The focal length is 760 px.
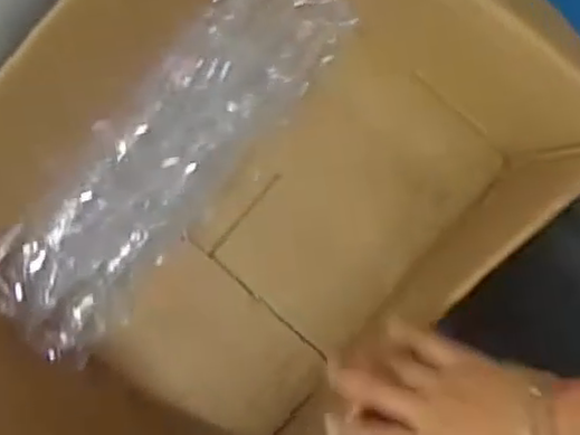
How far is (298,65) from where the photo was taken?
82.7cm

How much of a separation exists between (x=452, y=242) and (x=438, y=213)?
35 millimetres

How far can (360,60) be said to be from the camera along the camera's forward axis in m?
0.854

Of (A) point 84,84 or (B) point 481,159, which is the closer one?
(A) point 84,84

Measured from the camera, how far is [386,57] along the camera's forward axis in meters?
0.851

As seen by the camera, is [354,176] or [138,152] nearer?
[138,152]

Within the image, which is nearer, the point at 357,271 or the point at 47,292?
the point at 47,292

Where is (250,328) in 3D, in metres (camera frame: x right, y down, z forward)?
(-0.046, 0.124, 0.874)

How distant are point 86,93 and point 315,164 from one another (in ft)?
0.898

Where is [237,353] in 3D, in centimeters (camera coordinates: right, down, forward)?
(-6.1, 15.2, 87.0)

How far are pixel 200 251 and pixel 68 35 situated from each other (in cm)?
28.1

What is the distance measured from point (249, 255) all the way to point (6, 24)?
1.216 ft

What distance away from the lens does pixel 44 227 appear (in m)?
0.840

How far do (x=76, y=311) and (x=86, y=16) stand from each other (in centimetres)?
31.4

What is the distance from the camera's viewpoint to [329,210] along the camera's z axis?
888mm

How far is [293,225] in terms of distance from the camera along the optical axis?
88.6 centimetres

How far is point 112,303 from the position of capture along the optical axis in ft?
2.711

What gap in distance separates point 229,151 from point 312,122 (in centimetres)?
10.2

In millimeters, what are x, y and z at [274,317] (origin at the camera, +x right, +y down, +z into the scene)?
(-20, 112, 881)

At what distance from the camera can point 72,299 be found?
813 mm

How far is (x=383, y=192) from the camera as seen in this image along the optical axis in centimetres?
87.9
